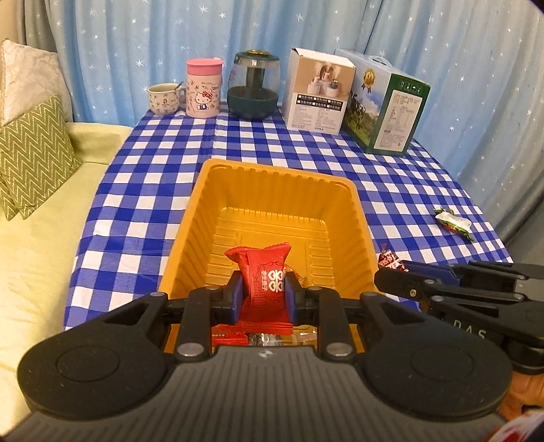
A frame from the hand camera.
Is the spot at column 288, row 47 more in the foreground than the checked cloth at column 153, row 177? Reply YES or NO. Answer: NO
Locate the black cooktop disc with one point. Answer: I can't see the black cooktop disc here.
